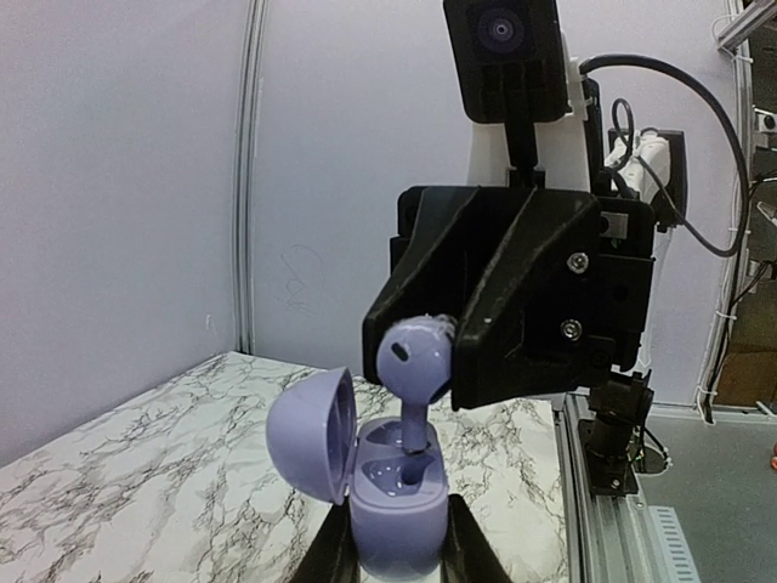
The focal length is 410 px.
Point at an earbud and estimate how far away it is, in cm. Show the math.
Pixel: (417, 346)
Edge pixels: (380, 379), (448, 386)
Span in pixels = √((448 - 380)² + (386 - 379)²) = 68 px
Physical span ≈ 1.3 cm
Distance = focal length × physical span / span in pixels = 410 × 1.3 / 68 = 7.8 cm
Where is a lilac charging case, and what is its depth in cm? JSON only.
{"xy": [397, 491], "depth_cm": 7.5}
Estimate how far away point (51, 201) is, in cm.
44.1
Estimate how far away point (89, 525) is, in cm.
31.8
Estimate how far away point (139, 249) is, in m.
0.626
